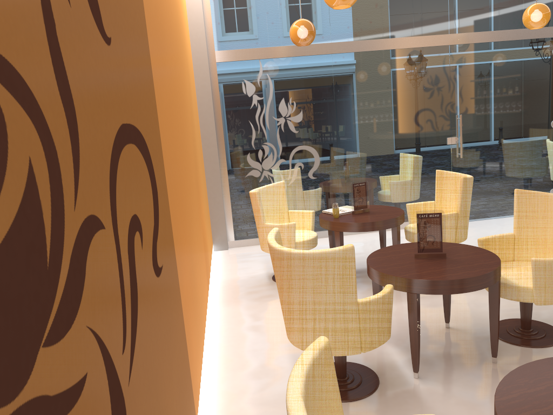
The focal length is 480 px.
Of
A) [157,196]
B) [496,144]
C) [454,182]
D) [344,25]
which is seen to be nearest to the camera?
[157,196]

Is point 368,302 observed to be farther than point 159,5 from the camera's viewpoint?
No

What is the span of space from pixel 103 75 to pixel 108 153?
0.72 feet

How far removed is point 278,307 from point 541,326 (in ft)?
7.03

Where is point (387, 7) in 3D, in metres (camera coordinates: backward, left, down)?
(-6.36, -1.47, -2.66)

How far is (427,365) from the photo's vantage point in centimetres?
322

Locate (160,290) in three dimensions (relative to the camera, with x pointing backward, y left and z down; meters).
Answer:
(-1.88, 0.46, 0.32)

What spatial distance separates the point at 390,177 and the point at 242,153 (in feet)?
6.90

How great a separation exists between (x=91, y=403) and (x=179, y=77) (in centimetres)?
323

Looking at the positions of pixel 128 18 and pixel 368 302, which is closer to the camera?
pixel 128 18

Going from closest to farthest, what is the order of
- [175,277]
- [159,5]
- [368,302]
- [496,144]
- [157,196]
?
[157,196] → [175,277] → [368,302] → [159,5] → [496,144]

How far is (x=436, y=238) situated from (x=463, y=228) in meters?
1.64

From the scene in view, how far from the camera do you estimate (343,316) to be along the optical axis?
2.66m

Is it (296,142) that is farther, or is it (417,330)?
(296,142)

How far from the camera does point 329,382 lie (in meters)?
1.49

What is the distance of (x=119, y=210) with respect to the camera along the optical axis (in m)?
1.33

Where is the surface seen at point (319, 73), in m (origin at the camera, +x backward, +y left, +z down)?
(-6.42, -0.58, -1.79)

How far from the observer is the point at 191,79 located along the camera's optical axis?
5.60 meters

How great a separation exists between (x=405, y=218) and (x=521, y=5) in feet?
10.8

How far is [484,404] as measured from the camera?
9.02ft

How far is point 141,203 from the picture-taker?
1.67 metres

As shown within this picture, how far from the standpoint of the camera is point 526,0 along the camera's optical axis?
6548mm

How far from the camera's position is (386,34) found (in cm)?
642
